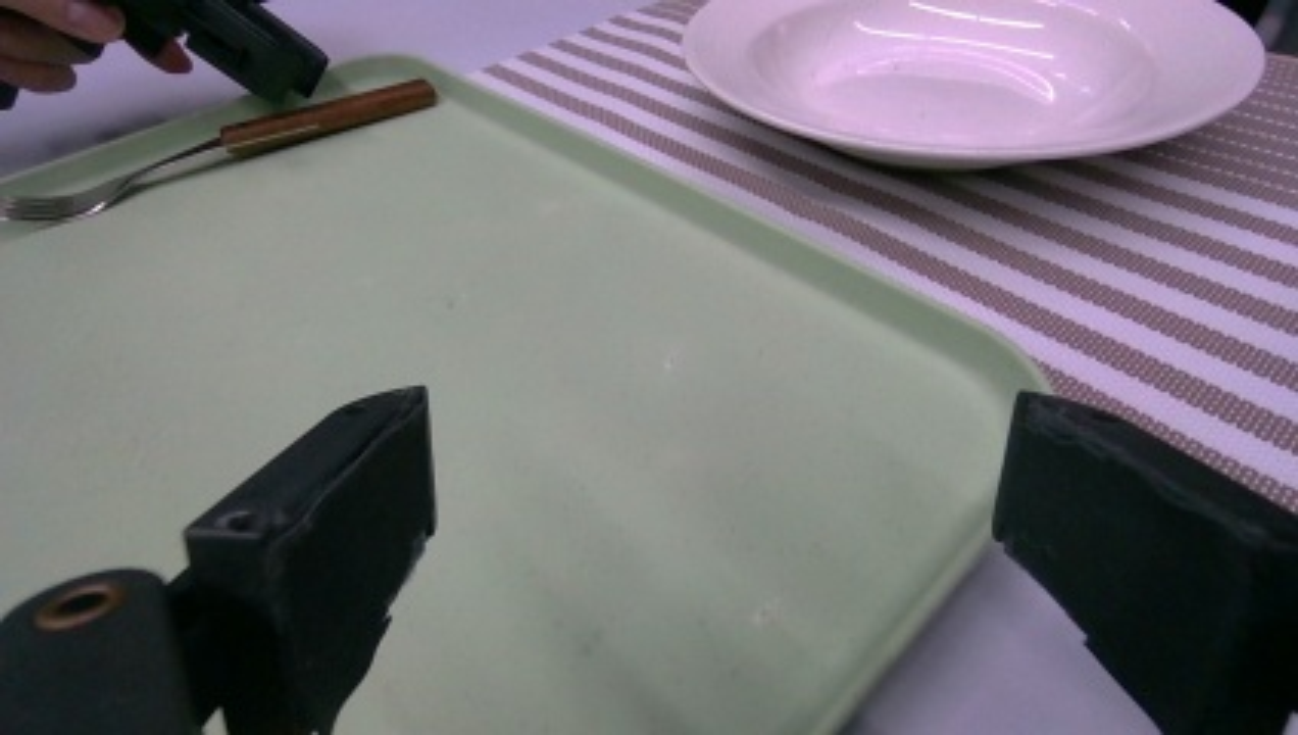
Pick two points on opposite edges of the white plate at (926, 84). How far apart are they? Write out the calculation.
Physical size ≈ 17.6 cm
Edge pixels: (705, 84), (1253, 84)
Size in pixels = 1253 - 705 = 548 px
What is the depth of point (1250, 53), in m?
0.226
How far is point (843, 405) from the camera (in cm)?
17.5
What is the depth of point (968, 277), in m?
0.211
